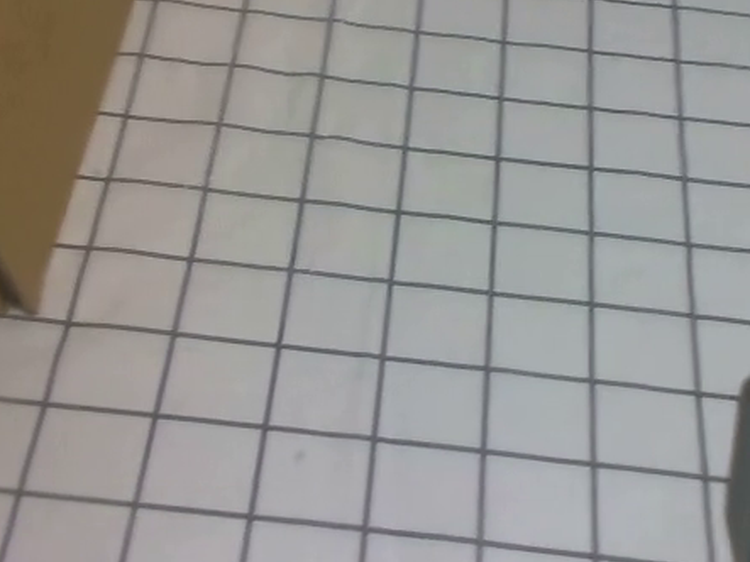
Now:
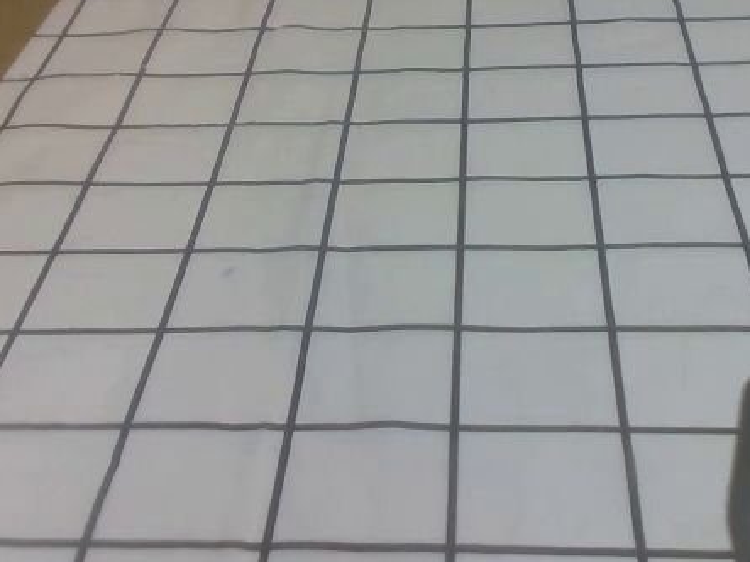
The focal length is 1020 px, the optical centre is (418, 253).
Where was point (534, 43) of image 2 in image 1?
[551, 199]
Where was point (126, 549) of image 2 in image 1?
out of view
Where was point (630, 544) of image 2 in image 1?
out of view
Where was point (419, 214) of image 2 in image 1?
[448, 409]
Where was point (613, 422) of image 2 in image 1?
out of view
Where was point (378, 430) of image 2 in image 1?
out of view
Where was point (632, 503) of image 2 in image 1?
out of view
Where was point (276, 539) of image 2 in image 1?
out of view
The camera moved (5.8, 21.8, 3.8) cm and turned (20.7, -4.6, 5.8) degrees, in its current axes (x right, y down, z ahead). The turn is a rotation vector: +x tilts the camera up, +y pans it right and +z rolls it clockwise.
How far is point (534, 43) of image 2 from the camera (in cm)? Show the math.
In image 1: (551, 199)
Lens distortion: small
Corrected for the turn = (551, 199) rotated by (-20.7, 4.6, -5.8) degrees = (657, 561)
Shift in y = 561 - 43 = 518 px
Pixels from centre = 561 - 253 = 308 px
Depth = (focal length * move down - pixels from centre * move ahead) / shift = (1020 * 21.8 - 308 * 3.8) / 518 = (22236 - 1170.4) / 518 = 21065.6 / 518 = 40.7 cm
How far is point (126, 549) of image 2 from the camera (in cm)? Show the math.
In image 1: out of view, so can't triangulate
Depth by eye ≈ 24.3 cm
